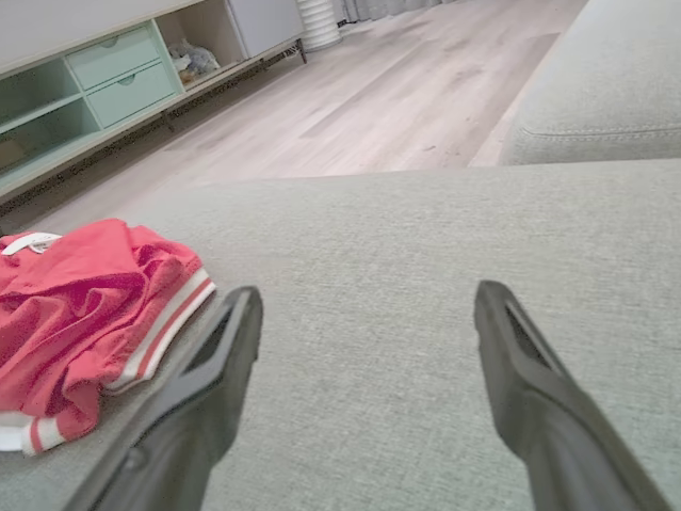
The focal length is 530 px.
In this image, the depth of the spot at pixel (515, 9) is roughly 264.6 cm.
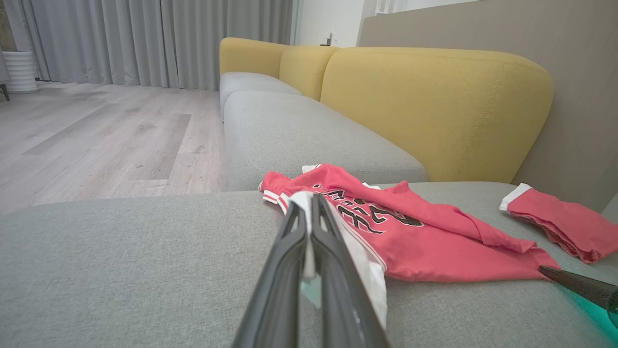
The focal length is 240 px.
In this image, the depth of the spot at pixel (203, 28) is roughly 280.4 cm.
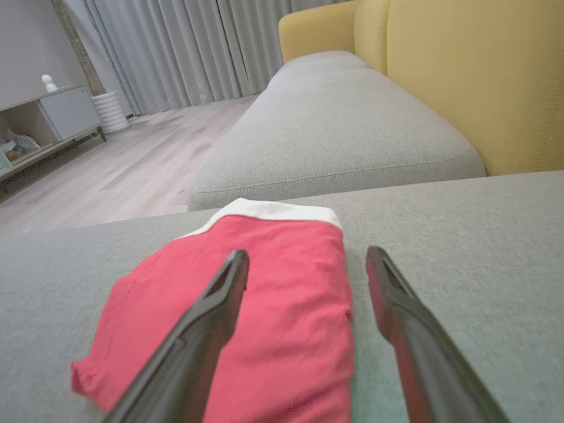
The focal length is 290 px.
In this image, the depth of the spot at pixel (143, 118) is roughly 343.2 cm.
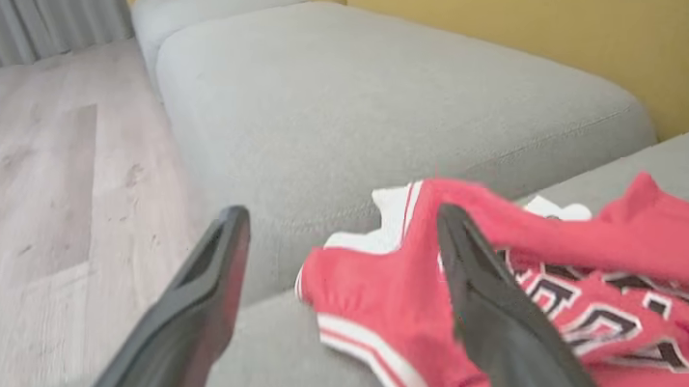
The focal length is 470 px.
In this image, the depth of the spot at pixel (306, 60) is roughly 80.4 cm.
